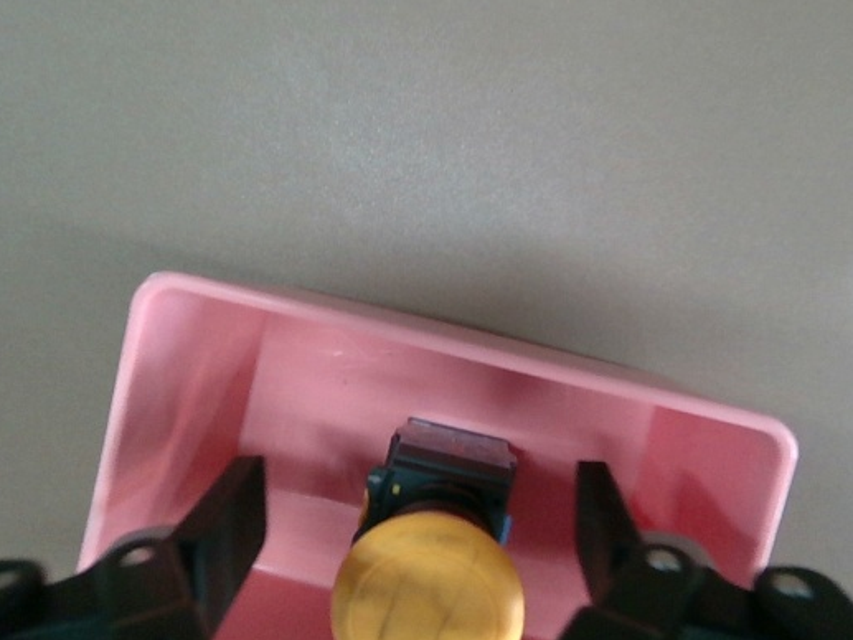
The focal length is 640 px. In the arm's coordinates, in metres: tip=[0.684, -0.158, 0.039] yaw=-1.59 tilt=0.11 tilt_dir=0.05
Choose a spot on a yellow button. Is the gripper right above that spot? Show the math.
Yellow button: pixel (431, 568)
Spot straight below the gripper: (425, 485)
Offset right in the image: about 0.004 m
Offset up in the image: about -0.001 m
Image right, in the arm's axes = (cos(yaw), sin(yaw)) = (cos(-1.59), sin(-1.59)) = (-0.019, -1.000)
Image up, in the arm's axes = (-sin(yaw), cos(yaw)) = (1.000, -0.019)
Move = offset right * image right + offset up * image up = 0.004 * (-0.019, -1.000) + (-0.001) * (1.000, -0.019) = (-0.001, -0.004) m
Goal = tip + move = (0.684, -0.158) + (-0.001, -0.004) = (0.683, -0.162) m
Distance to move = sqrt((-0.001)^2 + (-0.004)^2) = 0.004 m
Lined up (within 0.02 m)? 0.004 < 0.02, so yes
